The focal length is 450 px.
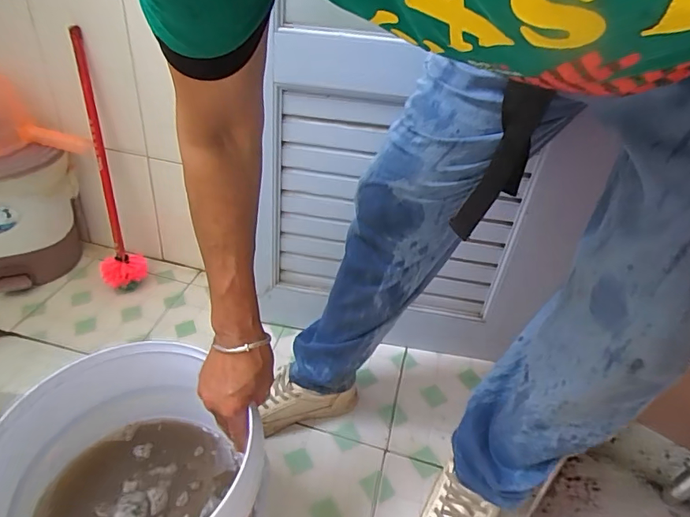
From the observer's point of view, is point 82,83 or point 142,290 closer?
point 82,83

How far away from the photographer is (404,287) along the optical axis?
1.951 ft

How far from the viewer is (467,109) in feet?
1.489

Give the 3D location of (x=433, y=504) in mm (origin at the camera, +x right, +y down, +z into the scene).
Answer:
(115, 324, 615)

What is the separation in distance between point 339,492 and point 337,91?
1.900 feet

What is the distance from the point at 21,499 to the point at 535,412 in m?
0.533

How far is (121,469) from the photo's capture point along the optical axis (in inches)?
21.24

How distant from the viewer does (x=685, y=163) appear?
34.2 centimetres

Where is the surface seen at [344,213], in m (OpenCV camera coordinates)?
(-0.003, -0.079, 0.796)

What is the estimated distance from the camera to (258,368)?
0.465 metres

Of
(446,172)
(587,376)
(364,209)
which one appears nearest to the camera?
(587,376)

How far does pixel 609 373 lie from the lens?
0.404 meters

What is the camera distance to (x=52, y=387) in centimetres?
48.0

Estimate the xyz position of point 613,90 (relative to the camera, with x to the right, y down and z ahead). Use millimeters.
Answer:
(149, -94, 256)

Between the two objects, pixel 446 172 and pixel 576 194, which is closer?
pixel 446 172

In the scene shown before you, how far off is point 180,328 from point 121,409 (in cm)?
30.5

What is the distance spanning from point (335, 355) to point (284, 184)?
11.24 inches

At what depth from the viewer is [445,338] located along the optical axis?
89.1cm

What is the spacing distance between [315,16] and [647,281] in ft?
1.831

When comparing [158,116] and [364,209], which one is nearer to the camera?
[364,209]

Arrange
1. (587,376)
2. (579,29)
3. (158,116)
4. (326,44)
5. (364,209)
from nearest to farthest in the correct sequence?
(579,29), (587,376), (364,209), (326,44), (158,116)

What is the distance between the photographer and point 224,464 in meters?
0.560

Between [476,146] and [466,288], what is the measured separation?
15.31 inches
